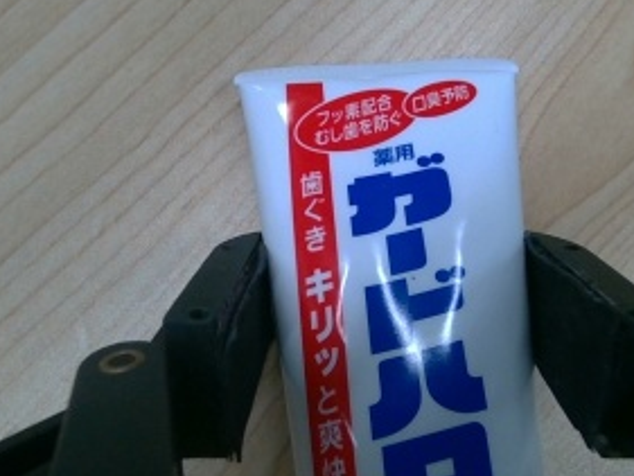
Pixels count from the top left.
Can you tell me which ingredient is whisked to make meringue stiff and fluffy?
Egg whites
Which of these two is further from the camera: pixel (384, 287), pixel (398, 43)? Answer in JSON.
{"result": "pixel (398, 43)"}
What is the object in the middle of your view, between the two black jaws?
A tube of toothpaste
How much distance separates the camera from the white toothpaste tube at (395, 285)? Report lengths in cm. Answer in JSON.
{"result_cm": 8.6}
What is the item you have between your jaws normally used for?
It is normally used for cleaning teeth.
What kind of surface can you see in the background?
A light wood-grain surface
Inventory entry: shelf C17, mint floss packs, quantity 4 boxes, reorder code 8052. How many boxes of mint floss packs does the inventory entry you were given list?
The entry lists 4 boxes of mint floss packs.
